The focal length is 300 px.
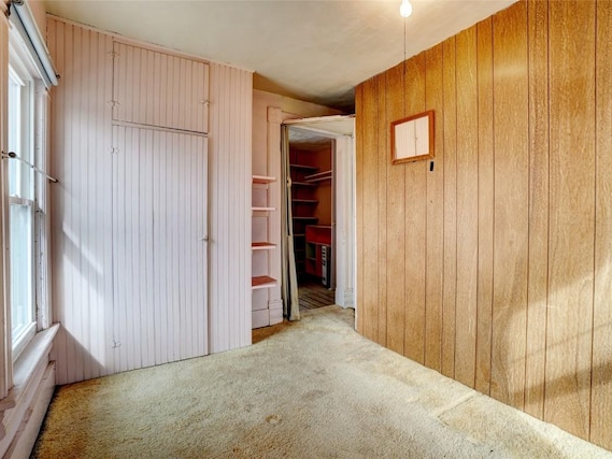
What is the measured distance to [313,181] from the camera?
633 cm

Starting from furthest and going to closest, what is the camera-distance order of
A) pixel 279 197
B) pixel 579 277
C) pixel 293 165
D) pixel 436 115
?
pixel 293 165, pixel 279 197, pixel 436 115, pixel 579 277

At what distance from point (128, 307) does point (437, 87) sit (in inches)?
117

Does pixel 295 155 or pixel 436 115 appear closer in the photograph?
pixel 436 115

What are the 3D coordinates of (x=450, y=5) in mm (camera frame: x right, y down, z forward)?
(920, -1424, 1917)

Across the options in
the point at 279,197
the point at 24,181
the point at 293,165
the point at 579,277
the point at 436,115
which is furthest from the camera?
the point at 293,165

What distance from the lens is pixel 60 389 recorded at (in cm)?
217

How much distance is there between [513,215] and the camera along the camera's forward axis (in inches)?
75.9

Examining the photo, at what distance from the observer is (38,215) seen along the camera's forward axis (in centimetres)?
205

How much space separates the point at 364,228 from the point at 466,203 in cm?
109

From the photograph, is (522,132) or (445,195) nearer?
(522,132)

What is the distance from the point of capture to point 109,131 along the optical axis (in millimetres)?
2375

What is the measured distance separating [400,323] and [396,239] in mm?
751

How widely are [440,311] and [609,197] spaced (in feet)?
4.14

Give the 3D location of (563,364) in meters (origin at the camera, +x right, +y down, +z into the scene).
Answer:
(1.48, 0.78, 1.71)

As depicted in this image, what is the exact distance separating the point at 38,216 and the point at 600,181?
11.0 ft

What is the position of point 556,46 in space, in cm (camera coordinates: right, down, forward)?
(144, -105, 171)

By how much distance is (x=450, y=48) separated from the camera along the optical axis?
2256mm

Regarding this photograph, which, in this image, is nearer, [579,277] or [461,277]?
[579,277]

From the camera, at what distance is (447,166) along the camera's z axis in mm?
2295

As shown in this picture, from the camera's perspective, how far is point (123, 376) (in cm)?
236

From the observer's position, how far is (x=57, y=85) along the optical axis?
86.1 inches

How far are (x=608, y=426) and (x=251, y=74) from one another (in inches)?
140
